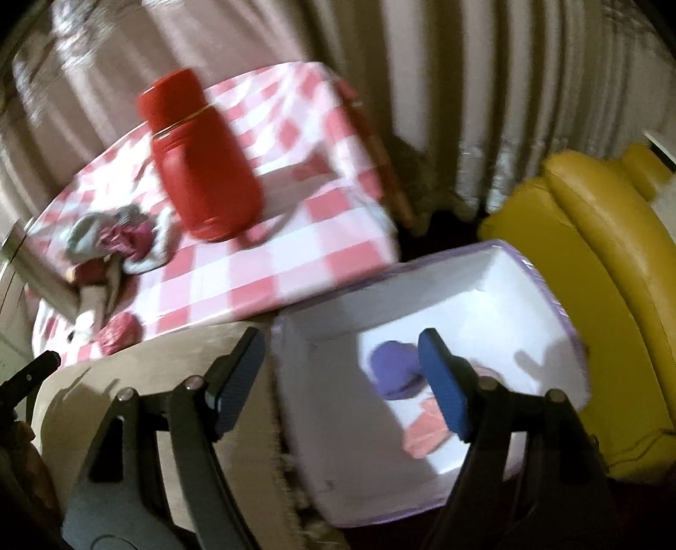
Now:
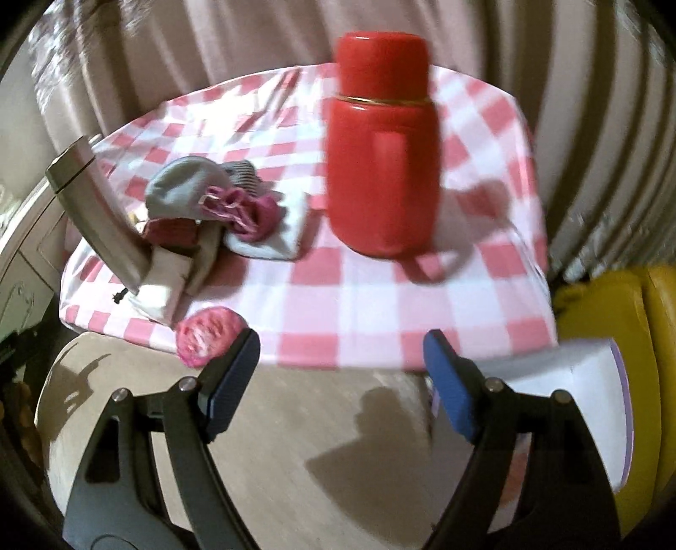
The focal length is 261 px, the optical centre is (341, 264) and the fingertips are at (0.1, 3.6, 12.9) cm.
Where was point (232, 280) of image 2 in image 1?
[132, 293]
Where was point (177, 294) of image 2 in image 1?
[100, 315]
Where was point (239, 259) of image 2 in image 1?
[136, 277]
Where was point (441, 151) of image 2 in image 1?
[241, 141]
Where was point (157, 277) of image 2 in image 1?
[85, 307]
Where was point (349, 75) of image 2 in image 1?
[150, 120]
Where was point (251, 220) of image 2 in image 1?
[129, 243]
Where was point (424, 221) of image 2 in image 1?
[243, 201]
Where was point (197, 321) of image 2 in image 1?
[108, 325]
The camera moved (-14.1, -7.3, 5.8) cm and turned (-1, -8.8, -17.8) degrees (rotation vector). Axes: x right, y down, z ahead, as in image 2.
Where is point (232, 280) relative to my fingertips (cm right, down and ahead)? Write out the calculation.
Same point in image 1: (132, 293)
Lens distortion: too large to triangulate
Estimated depth ~ 28.9 cm
Right of the camera ~ -13.0 cm
Down from the camera ~ 1.9 cm
From the fingertips = (right, down, depth) - fingertips = (-13.0, 1.9, 28.9) - (0.1, 3.6, 12.9) = (-13.1, -1.7, 16.0) cm
Between the fingers? no
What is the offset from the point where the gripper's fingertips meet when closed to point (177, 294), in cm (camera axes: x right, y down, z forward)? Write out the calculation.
Same point in image 1: (100, 315)
Lens distortion: too large to triangulate
Estimated depth ~ 25.7 cm
Right of the camera ~ -19.1 cm
Down from the camera ~ 3.5 cm
From the fingertips = (right, down, depth) - fingertips = (-19.1, 3.5, 25.7) - (0.1, 3.6, 12.9) = (-19.2, -0.1, 12.8) cm
Between the fingers? no
